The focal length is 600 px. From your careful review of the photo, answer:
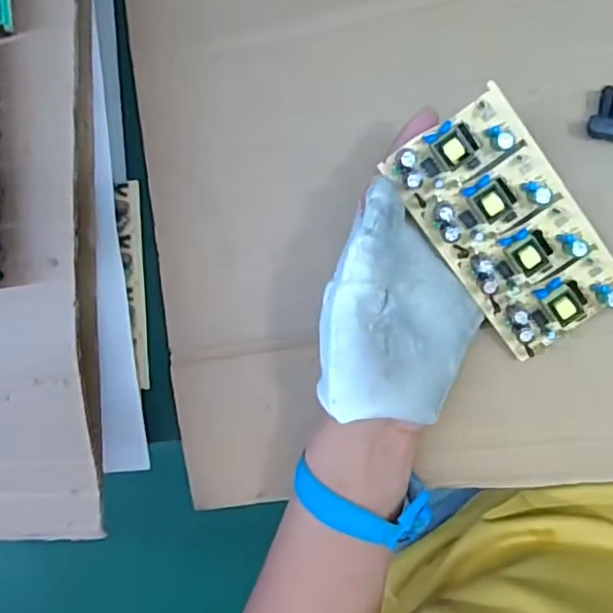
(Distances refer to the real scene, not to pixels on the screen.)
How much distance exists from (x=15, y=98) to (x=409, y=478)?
12.19 inches

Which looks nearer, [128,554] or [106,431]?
[106,431]

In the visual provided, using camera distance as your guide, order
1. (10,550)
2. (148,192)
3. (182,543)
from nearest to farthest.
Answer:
(148,192), (10,550), (182,543)

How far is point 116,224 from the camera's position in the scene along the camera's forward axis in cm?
38.5

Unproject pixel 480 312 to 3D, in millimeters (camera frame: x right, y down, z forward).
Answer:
(98, 3, 323)

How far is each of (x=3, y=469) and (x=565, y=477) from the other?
32.3cm

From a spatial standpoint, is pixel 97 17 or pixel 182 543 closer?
pixel 97 17

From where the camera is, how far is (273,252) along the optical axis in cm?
37.2

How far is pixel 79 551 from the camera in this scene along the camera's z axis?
6.077 ft

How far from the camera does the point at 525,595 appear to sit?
13.99 inches

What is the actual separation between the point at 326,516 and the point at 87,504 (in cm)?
13.0

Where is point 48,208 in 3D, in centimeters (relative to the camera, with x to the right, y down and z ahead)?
(-13.6, -5.4, 33.5)

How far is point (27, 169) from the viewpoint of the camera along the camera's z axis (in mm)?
340

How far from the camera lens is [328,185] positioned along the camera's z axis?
0.361 metres

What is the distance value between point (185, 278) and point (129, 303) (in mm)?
40

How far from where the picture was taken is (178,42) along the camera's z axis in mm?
375

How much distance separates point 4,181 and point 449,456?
295 millimetres

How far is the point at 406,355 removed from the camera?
0.300 m

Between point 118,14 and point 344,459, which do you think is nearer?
point 344,459

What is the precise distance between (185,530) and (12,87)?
1.844m

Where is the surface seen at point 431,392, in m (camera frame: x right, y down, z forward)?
(0.067, 0.045, 0.311)

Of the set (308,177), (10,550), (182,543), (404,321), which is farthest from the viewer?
(182,543)

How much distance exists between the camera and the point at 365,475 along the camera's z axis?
1.050 ft
